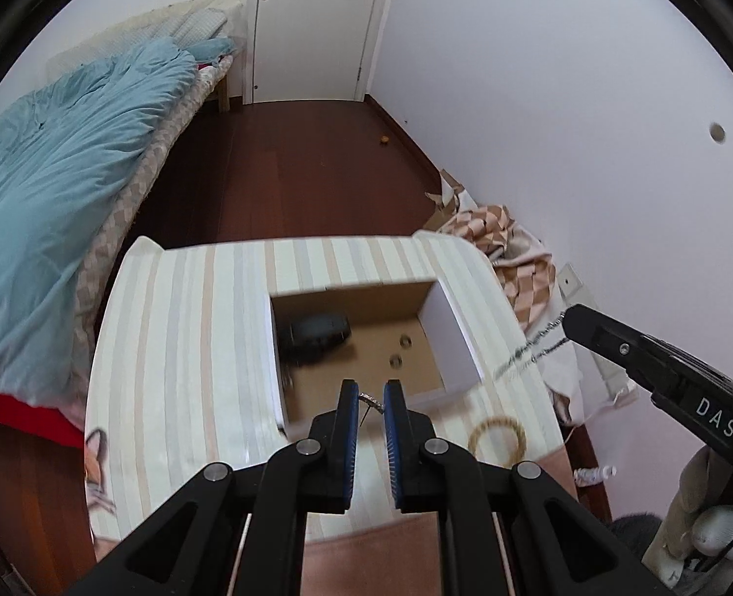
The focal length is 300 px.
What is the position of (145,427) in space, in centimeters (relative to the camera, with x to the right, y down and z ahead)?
(-22.9, 13.1, 22.6)

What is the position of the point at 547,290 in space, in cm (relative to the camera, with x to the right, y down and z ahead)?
(48.7, -2.5, 70.4)

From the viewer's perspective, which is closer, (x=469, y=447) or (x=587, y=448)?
(x=469, y=447)

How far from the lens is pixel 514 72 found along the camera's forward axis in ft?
2.39

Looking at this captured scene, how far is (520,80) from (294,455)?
1149 millimetres

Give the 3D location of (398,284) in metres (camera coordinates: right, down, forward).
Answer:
(0.033, -0.014, 0.302)

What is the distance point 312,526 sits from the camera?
211mm

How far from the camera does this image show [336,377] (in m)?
0.30

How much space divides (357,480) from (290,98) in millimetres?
2425

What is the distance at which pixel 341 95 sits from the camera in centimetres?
196.4

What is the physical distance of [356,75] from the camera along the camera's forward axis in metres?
1.84

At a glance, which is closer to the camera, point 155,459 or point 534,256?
point 155,459

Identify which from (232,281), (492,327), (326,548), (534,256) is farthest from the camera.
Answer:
(534,256)

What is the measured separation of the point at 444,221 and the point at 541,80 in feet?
1.98

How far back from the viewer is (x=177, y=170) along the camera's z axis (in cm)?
119.1

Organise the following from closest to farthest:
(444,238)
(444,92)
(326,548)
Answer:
(326,548), (444,238), (444,92)

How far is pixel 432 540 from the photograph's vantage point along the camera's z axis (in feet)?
0.71

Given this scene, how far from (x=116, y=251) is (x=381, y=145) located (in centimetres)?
152.5

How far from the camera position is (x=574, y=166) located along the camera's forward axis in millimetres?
644

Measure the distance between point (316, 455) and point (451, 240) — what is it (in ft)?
1.45

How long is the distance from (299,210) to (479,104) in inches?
33.17

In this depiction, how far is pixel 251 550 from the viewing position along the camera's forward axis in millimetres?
40

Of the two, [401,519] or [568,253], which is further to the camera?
[568,253]
